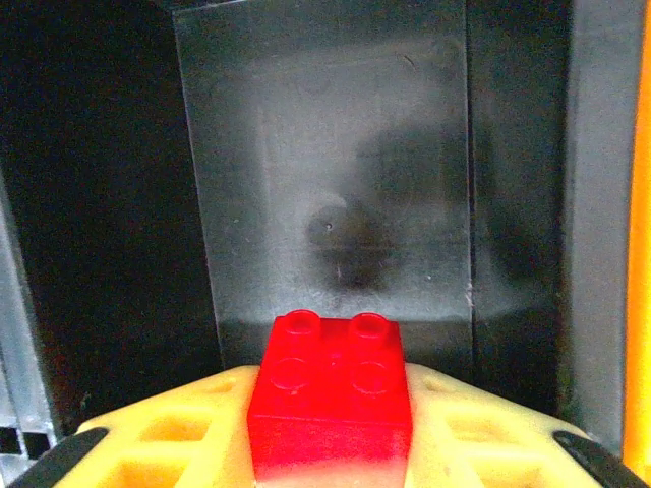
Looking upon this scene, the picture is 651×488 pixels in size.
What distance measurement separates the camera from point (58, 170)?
9.1 centimetres

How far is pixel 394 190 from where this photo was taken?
13.7 cm

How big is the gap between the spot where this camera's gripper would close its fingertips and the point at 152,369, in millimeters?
60

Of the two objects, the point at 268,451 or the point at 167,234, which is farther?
the point at 167,234

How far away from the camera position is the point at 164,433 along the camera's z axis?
72mm

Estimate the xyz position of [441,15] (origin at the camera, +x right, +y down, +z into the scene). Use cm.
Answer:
(3.7, -7.1, 12.4)

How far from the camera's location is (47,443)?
88mm

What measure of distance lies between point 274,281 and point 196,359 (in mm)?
40

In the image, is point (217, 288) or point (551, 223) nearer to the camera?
point (551, 223)

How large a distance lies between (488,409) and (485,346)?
60 mm

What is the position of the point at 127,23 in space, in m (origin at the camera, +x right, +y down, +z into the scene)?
(-0.057, -0.064, 0.116)

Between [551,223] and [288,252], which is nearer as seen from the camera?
[551,223]

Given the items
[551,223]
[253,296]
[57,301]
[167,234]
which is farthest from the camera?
[253,296]

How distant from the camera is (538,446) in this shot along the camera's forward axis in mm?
60

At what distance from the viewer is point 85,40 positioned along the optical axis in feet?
0.33

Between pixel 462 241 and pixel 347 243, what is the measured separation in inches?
1.55

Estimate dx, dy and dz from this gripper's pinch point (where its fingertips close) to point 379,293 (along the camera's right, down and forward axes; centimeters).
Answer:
(1.9, -1.6, 5.1)

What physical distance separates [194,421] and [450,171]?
105 millimetres

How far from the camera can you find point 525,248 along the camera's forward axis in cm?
8.3

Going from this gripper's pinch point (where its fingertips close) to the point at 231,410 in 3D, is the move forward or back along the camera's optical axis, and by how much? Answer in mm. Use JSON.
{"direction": "back", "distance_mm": 23}

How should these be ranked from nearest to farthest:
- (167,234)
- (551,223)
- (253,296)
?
(551,223) < (167,234) < (253,296)

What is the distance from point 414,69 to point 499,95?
0.132 ft

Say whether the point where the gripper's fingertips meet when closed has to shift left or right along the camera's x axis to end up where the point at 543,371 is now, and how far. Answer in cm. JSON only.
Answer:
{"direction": "right", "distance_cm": 4.1}

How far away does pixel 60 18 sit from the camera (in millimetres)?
93

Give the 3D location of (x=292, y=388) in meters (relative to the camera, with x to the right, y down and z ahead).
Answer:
(-0.006, 0.028, 0.076)

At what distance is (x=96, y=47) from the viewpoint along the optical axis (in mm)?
104

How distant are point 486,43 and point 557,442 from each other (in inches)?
3.77
